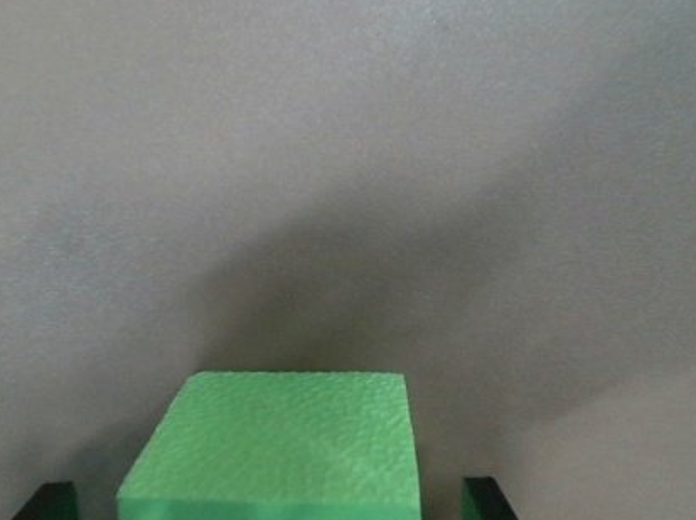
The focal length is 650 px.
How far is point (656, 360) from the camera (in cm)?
17.5
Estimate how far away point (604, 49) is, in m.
0.16
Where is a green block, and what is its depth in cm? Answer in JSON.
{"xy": [268, 502], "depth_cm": 12.5}
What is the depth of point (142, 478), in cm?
13.3
